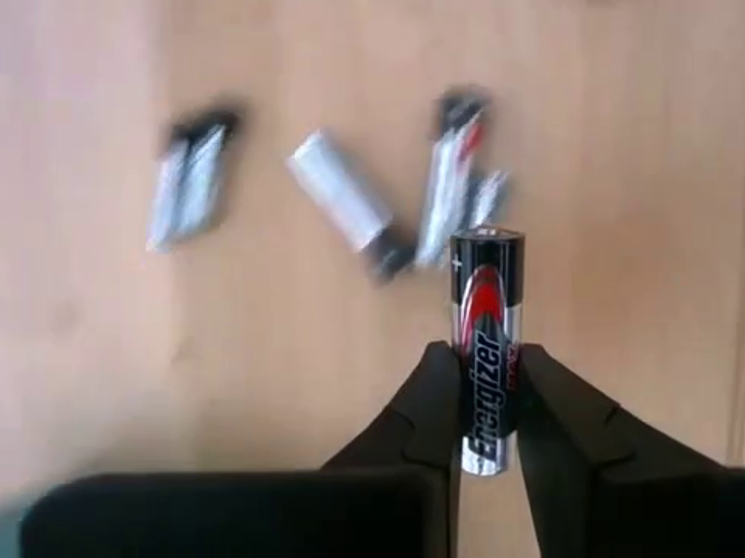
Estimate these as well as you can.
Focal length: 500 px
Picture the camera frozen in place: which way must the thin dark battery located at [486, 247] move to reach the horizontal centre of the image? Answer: Left.
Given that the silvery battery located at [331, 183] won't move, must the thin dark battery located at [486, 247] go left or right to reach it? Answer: Left.
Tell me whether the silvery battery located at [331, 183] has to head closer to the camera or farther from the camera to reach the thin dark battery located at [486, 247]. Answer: Closer.
